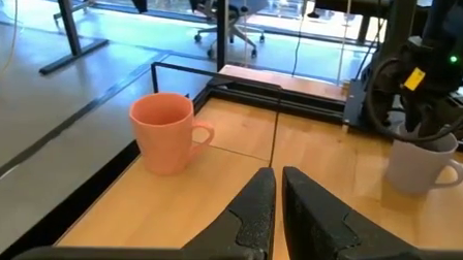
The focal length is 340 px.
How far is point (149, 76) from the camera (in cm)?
269.1
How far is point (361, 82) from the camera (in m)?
0.826
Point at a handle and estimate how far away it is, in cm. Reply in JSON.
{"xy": [454, 164], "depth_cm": 50.5}
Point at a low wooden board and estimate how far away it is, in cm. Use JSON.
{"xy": [153, 209], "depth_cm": 45.4}
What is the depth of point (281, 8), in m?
3.568
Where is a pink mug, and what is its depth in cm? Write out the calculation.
Pixel: (166, 110)
Edge pixels: (138, 100), (191, 160)
Size in the image = √((191 − 138)² + (160 − 100)²) = 80 px
Actual size ≈ 12.1 cm
Depth = focal length × actual size / size in the image = 340 × 12.1 / 80 = 51.4 cm
